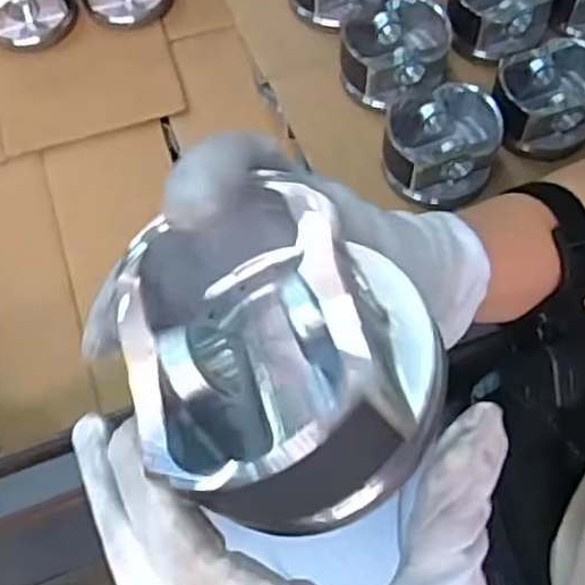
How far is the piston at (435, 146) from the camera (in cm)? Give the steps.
Edges: (448, 82), (447, 210)
Physical size ~ 10.7 cm
Apparent size = sqrt((448 - 447)**2 + (210 - 82)**2) = 128 px
Focal length ~ 750 px
Distance from the camera = focal length * physical size / apparent size = 750 * 10.7 / 128 = 62.7 cm
